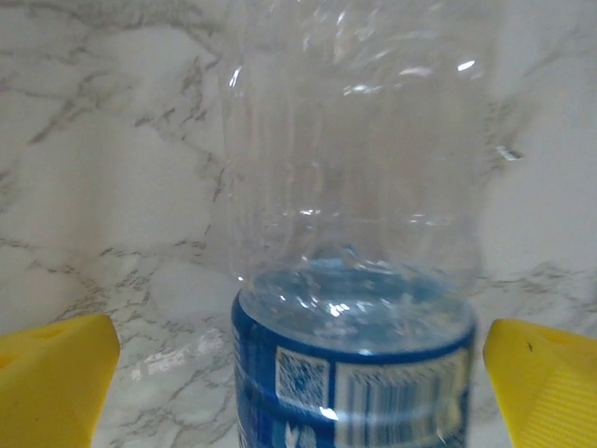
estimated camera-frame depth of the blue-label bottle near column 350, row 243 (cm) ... 13.3
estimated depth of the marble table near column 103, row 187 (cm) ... 10.8
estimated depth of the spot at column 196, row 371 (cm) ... 12.4
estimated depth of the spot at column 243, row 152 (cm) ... 11.8
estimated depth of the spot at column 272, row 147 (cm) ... 12.0
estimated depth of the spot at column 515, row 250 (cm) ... 15.5
